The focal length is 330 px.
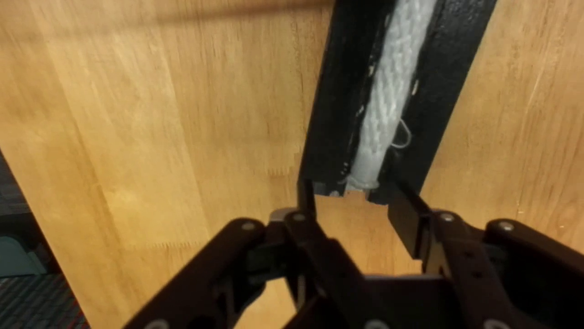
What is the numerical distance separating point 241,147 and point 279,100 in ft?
0.147

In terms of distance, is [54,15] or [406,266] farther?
[406,266]

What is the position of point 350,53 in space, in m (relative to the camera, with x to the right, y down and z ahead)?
(0.027, -0.053, 0.157)

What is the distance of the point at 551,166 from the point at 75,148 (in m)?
0.344

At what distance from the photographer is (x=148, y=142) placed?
0.800 ft

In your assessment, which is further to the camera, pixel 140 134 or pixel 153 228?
pixel 153 228

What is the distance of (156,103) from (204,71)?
4.2 centimetres

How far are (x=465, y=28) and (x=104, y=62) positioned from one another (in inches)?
8.38

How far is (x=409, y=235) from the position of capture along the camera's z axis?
0.469 feet

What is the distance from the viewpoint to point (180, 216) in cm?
27.1

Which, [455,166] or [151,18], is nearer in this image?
[151,18]

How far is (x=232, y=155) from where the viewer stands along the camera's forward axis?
0.245 meters

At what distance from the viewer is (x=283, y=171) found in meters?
0.249

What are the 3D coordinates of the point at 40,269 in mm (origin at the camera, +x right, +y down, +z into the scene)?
(-847, 347, 1124)

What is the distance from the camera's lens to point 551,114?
220 mm

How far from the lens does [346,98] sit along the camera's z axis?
16.6cm

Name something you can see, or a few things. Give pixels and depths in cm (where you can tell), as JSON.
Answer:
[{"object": "rope", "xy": [388, 100]}, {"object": "bar", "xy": [337, 100], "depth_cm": 16.7}]

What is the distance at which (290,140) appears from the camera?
237 millimetres
